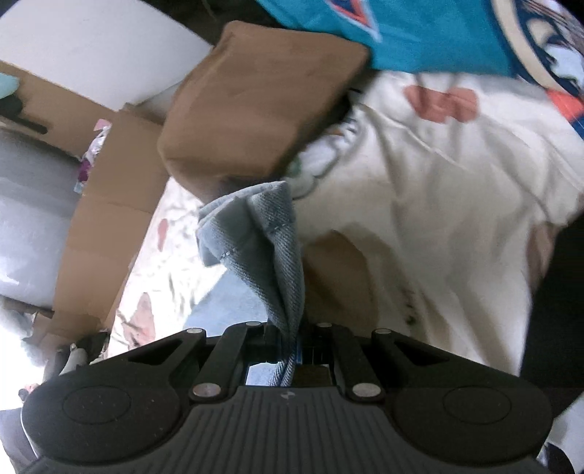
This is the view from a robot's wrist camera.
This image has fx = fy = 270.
From the lens, the teal shirt at (420, 33) is about 16.5 centimeters away.
Given point (498, 359) and the brown cushion at (262, 98), the farther one from the lens is the brown cushion at (262, 98).
Point (404, 60) sits 21.3 centimeters from the camera.
Point (344, 49) lies at roughly 24.9 centimeters from the camera.
The distance between the camera and point (409, 132) comes out to 24.8 centimeters.
Point (445, 338) is at a depth of 17.6 centimeters.
